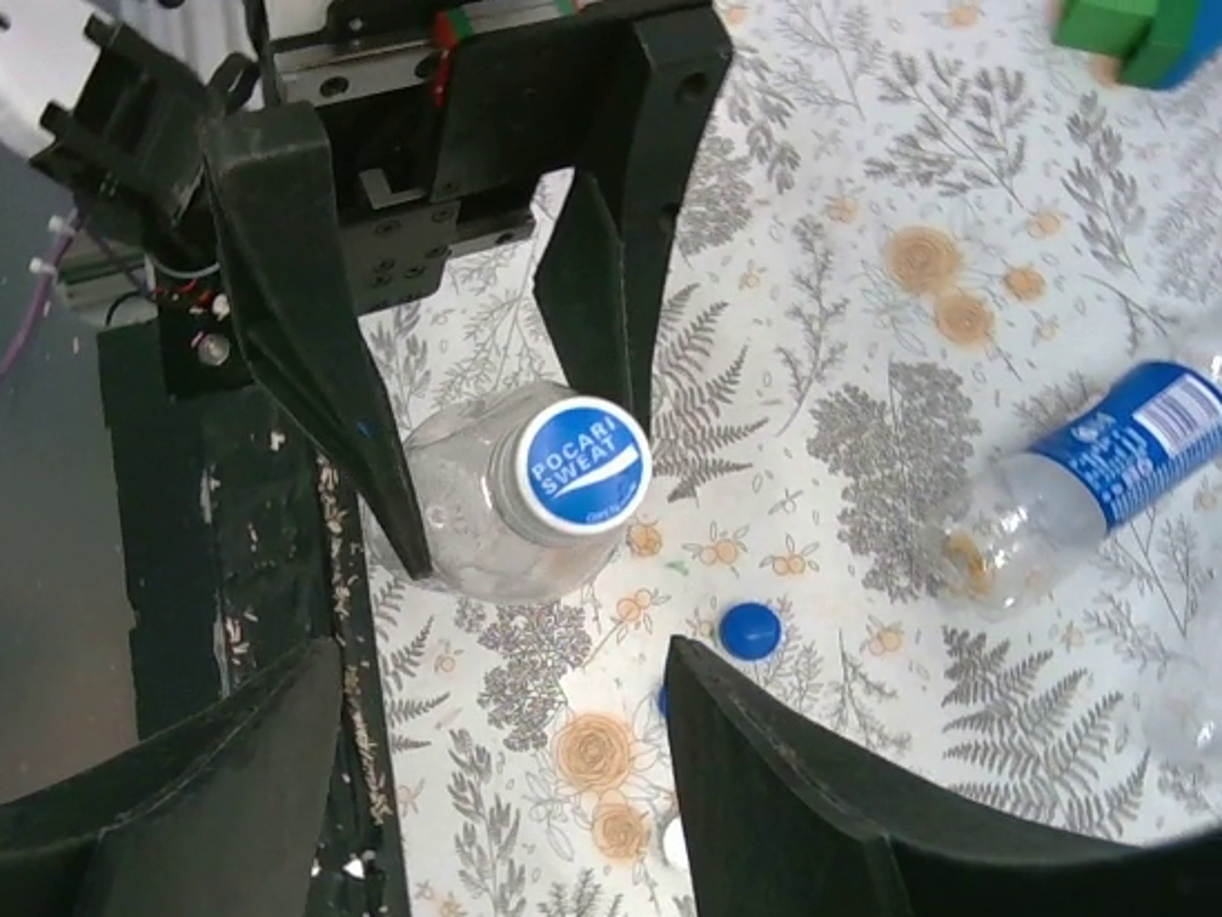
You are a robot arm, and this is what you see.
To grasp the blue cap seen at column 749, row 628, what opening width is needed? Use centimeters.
About 3.1 centimeters
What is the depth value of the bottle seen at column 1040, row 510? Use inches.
About 16.1 inches
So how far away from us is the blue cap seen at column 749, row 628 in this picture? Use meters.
About 0.451 meters
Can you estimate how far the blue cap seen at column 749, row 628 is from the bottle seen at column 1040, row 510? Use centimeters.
About 14.6 centimeters
